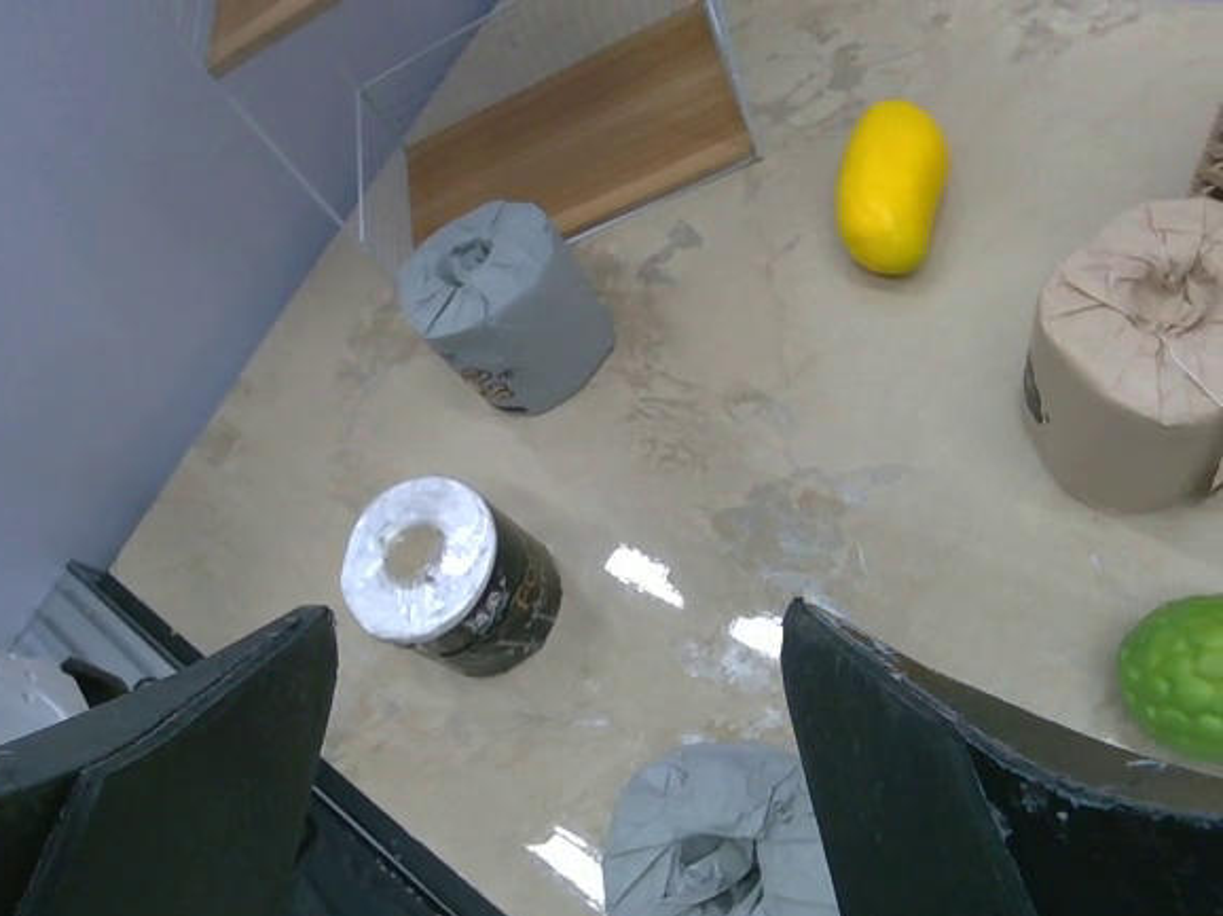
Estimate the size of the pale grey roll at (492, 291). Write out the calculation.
True size: about 14.0 cm
Endpoints: (447, 224), (564, 398)
Size in the image = sqrt((564 - 447)^2 + (398 - 224)^2) = 210 px
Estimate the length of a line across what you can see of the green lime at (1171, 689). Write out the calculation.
True size: about 6.0 cm
Endpoints: (1171, 603), (1171, 745)
Size in the image = 745 - 603 = 142 px
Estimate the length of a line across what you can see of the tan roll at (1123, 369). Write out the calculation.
True size: about 14.2 cm
Endpoints: (1123, 216), (1123, 510)
Size in the image = 510 - 216 = 294 px
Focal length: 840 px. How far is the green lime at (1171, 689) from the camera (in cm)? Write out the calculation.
Depth = focal length * true size / size in the image = 840 * 6.0 / 142 = 35.5 cm
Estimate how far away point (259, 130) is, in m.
0.706
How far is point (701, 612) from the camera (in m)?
0.499
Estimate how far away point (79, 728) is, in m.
0.090
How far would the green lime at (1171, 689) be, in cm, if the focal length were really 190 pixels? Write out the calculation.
Depth = focal length * true size / size in the image = 190 * 6.0 / 142 = 8.0 cm
